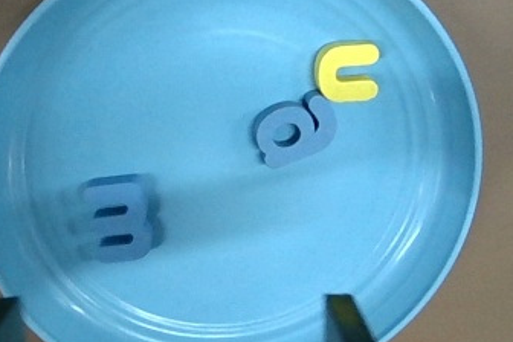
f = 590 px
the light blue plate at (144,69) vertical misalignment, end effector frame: 6.2 cm up
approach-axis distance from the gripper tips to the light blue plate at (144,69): 7.3 cm
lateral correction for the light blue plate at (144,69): left
